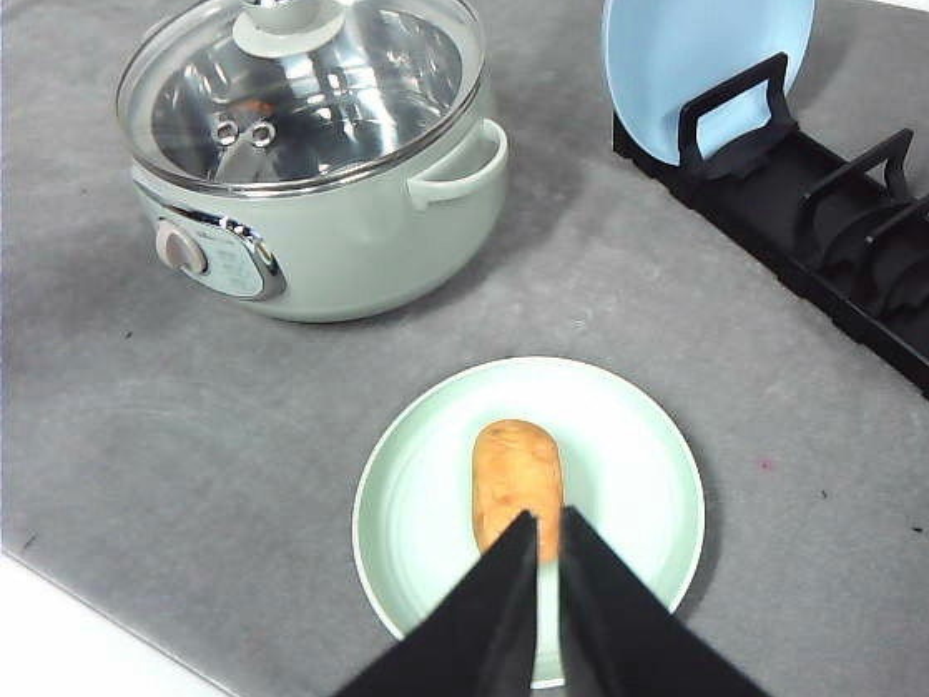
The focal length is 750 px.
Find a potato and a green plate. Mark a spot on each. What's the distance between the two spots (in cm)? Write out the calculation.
Potato: pixel (516, 454), depth ~ 41.5 cm
Green plate: pixel (629, 471), depth ~ 45.9 cm
Offset across the image ~ 6.9 cm
Depth offset = 45.9 - 41.5 = 4.4 cm
Straight-line distance = sqrt(offset across the image**2 + depth offset**2) = sqrt(6.9**2 + 4.4**2) = 8.2 cm
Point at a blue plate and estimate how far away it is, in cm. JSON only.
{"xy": [688, 22], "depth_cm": 56.5}
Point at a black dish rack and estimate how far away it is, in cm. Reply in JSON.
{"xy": [899, 280], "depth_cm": 51.0}
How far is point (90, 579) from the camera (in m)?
0.444
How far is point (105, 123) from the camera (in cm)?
69.3
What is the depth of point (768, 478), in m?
0.460
